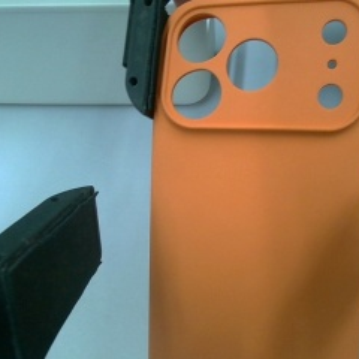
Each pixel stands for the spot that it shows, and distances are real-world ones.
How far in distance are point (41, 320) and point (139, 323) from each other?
0.457 feet

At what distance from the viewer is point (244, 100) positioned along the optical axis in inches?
4.19

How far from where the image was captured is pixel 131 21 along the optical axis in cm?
11.3

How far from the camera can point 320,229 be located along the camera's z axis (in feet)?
0.33

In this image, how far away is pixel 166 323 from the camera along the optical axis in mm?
110

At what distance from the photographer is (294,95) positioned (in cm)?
10.3

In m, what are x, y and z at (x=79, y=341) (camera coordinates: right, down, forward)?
(-0.057, 0.093, 0.193)

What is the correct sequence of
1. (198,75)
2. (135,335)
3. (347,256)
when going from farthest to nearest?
(198,75) > (135,335) > (347,256)

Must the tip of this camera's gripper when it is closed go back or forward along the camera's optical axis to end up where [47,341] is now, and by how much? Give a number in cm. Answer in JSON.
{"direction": "back", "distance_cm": 4.4}

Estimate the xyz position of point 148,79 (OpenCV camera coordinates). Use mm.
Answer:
(-10, -35, 115)

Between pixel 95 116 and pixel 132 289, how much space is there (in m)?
0.15

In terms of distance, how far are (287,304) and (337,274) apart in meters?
0.02

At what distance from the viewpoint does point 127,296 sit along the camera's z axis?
202 mm

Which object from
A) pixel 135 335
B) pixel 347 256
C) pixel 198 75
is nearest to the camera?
pixel 347 256

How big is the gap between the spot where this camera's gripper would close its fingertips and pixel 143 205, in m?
0.13

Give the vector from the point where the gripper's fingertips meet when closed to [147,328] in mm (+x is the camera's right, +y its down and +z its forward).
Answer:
(-40, 78, 78)

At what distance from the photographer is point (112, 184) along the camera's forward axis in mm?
248

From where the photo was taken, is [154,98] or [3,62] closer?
[154,98]

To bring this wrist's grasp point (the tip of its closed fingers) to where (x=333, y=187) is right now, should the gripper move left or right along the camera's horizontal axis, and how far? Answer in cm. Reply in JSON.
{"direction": "right", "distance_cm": 2.8}

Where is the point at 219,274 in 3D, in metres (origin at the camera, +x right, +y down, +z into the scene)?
(0.013, 0.031, 0.104)

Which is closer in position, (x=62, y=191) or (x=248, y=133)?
(x=248, y=133)

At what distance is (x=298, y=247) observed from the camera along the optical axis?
0.10 m

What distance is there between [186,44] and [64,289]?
18.5 cm

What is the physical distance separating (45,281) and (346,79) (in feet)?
0.33

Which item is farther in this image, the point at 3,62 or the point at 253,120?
the point at 3,62

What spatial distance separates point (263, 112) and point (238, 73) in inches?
7.82

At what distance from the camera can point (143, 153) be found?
25.9 cm
